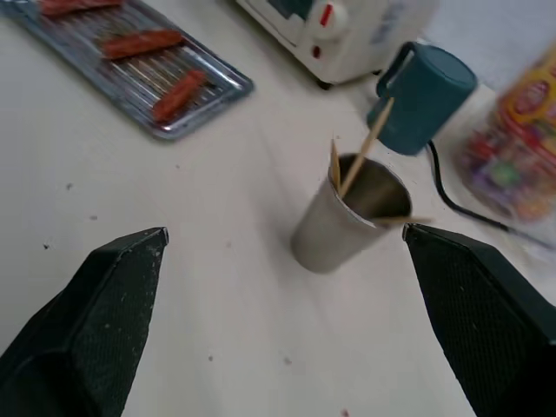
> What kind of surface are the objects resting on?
A white, speckled tabletop
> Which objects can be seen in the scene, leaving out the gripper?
Metal cup with wooden sticks, teal mug, tray with reddish-brown pieces, white appliance, black cord, colourful container
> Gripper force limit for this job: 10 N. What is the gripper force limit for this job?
The gripper force limit is 10 N.
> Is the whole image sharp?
No, the image looks rather soft, and the colourful container at the right is blurry.
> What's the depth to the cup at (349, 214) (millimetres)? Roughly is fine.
214 millimetres.
